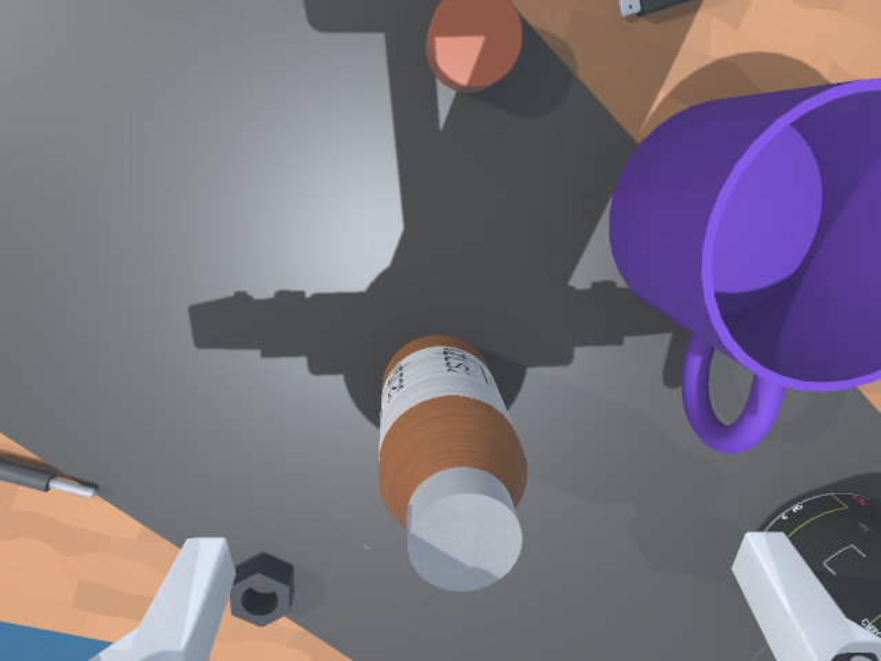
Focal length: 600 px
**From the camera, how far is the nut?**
about 27.5 cm

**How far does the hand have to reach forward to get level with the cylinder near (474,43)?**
about 13.6 cm

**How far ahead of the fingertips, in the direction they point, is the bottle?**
about 4.1 cm

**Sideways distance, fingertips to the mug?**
12.5 cm to the right

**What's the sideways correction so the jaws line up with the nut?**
9.1 cm to the left

